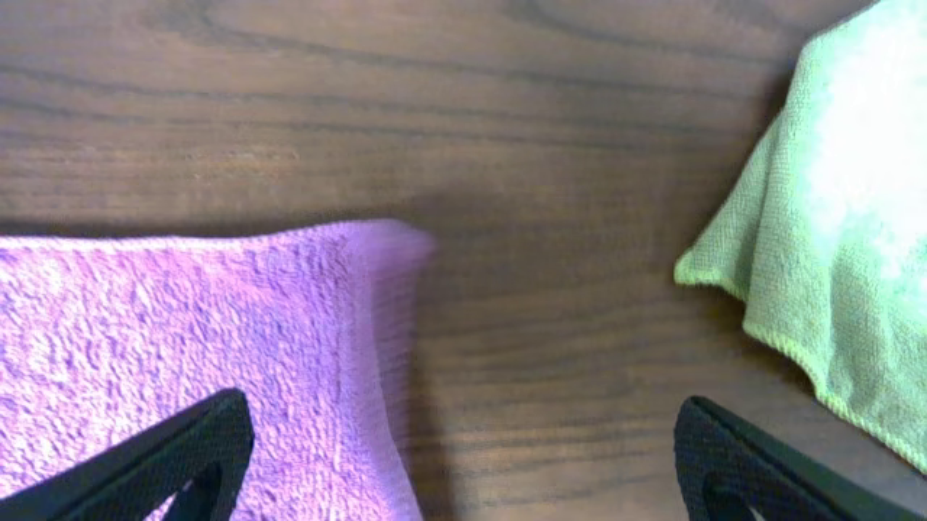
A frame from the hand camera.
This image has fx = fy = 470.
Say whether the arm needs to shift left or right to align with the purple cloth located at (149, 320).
left
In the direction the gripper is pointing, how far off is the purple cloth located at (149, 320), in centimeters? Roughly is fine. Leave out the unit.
6
